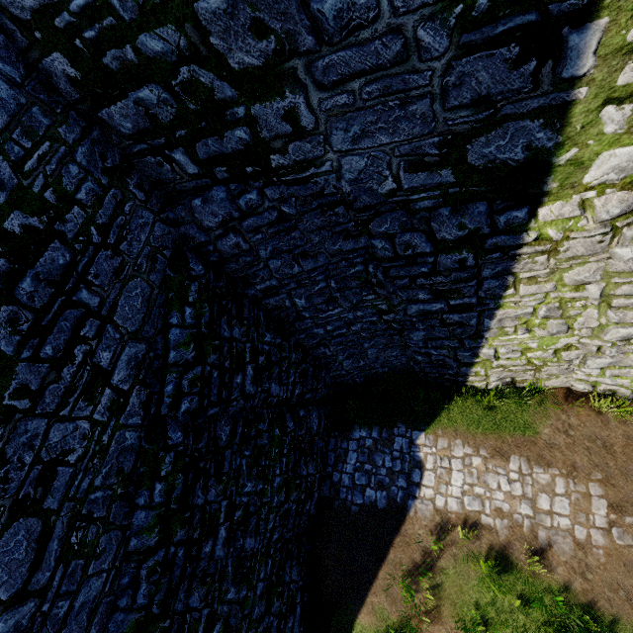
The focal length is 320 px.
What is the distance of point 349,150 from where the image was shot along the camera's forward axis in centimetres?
431

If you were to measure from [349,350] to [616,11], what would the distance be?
6958mm

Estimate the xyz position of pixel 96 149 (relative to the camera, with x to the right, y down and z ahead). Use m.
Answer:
(-3.29, -2.49, 4.73)

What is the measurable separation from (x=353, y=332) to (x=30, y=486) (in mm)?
6263

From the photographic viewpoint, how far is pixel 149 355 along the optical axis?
218 inches

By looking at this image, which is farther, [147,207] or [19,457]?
[147,207]

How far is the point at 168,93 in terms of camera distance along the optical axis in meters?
4.05

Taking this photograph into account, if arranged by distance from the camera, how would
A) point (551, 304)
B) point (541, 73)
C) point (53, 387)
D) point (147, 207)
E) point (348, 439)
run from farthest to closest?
1. point (348, 439)
2. point (551, 304)
3. point (147, 207)
4. point (53, 387)
5. point (541, 73)

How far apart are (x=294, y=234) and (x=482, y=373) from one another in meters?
5.88

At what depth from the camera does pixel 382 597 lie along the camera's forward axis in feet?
24.5

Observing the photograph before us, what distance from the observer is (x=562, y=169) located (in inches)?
157

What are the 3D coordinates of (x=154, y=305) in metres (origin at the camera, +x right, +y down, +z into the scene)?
(-2.87, -0.20, 5.62)

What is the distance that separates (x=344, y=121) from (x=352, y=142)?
31 centimetres

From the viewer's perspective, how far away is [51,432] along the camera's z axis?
4219 mm

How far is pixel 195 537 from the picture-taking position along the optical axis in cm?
586

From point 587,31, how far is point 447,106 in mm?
1214

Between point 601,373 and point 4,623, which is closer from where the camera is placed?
point 4,623

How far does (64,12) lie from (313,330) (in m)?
6.33

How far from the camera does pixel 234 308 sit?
6715 millimetres

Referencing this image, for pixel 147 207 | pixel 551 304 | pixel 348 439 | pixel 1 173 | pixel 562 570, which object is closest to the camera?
pixel 1 173

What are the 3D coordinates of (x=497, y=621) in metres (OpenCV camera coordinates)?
(3.85, 6.47, 6.71)

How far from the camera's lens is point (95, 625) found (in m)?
4.71

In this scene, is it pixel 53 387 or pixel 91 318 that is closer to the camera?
pixel 53 387
